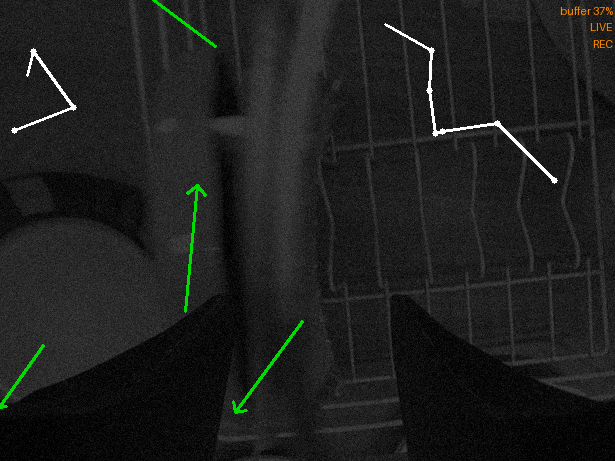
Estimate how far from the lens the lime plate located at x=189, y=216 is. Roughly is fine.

The lime plate located at x=189, y=216 sits about 164 mm away.

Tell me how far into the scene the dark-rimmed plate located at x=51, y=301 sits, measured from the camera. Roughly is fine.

The camera is 363 mm from the dark-rimmed plate located at x=51, y=301.

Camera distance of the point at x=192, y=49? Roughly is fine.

About 364 mm.

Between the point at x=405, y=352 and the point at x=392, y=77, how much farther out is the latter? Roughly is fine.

by 242 mm

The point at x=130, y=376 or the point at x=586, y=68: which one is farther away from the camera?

The point at x=586, y=68 is the more distant one.

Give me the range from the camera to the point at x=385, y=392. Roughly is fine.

It's roughly 369 mm from the lens.

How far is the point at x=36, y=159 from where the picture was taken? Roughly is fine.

About 372 mm from the camera.

